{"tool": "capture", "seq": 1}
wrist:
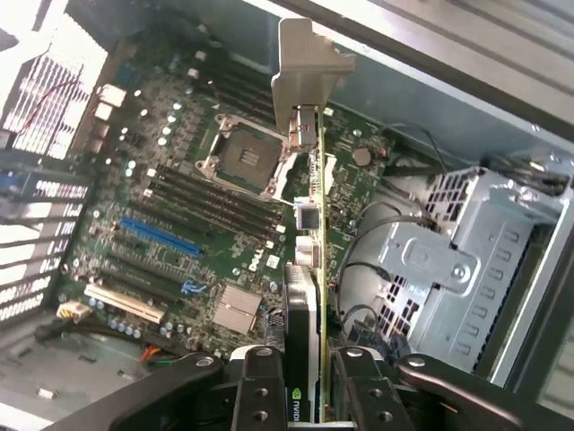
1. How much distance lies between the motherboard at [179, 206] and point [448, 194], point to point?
Approx. 11.2 inches.
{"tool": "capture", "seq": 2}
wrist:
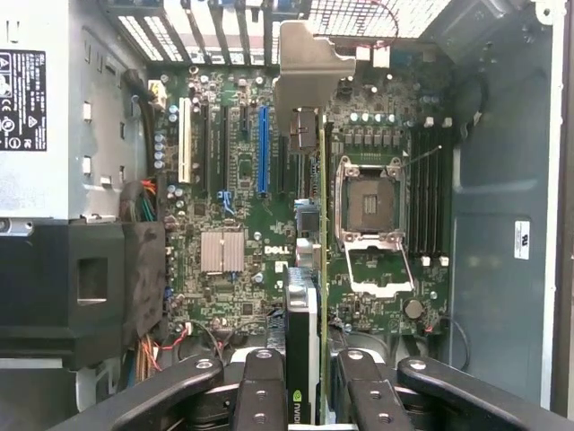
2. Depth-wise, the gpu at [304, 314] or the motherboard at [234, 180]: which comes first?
The gpu.
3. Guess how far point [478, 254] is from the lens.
Approx. 13.3 inches.
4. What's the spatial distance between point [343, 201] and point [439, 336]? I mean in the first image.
Approx. 6.5 inches.
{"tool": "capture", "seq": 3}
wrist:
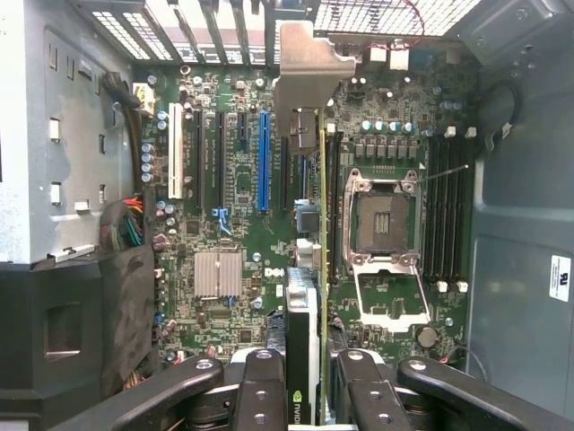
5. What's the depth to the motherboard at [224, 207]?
Approx. 13.3 inches.
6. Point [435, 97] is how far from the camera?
Approx. 13.4 inches.
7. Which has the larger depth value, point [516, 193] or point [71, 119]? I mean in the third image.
Point [516, 193].
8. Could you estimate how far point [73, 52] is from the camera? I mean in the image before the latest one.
Approx. 9.2 inches.
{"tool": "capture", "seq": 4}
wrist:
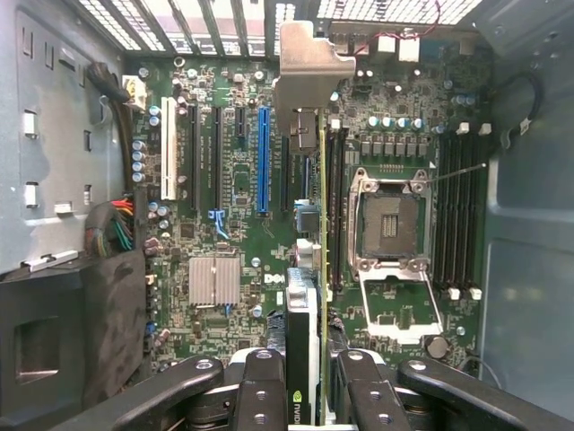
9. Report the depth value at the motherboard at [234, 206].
Approx. 12.4 inches.
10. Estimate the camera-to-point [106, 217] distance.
Approx. 9.8 inches.
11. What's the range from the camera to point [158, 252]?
Approx. 12.4 inches.
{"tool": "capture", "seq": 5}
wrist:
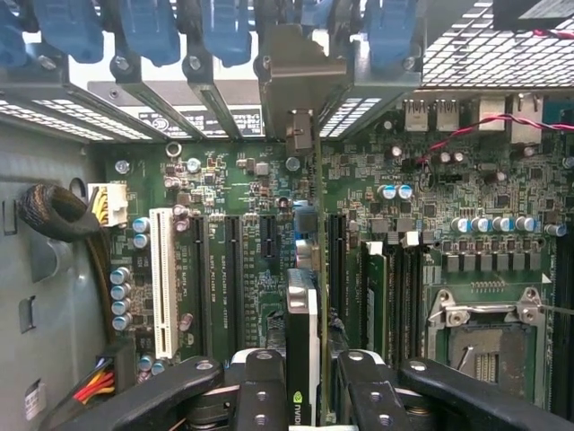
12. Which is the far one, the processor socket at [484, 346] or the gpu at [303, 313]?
The processor socket.
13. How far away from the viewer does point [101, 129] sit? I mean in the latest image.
Approx. 6.4 inches.
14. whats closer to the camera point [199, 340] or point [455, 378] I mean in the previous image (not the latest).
Point [455, 378].
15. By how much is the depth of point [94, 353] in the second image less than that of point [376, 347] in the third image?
4.3 inches.
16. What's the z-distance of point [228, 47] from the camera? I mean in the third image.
Approx. 11.4 inches.
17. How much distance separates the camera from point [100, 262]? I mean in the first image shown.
Approx. 15.2 inches.
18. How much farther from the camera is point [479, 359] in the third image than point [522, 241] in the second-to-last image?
2.1 inches.
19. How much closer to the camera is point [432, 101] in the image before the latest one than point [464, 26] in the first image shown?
4.0 inches.
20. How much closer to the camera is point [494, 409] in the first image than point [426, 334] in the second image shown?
11.7 inches.
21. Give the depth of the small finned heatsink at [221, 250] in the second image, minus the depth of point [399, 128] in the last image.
6.6 inches.
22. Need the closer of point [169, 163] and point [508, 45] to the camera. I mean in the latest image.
Point [508, 45].
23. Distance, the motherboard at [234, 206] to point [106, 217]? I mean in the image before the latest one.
Approx. 4.2 inches.
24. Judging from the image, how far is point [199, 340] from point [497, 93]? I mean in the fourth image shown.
Approx. 13.7 inches.
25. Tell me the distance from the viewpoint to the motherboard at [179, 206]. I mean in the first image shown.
Approx. 15.1 inches.
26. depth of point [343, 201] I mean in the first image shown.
Approx. 15.6 inches.
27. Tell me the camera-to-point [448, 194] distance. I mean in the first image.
Approx. 14.4 inches.
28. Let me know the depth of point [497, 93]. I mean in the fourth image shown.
Approx. 12.2 inches.
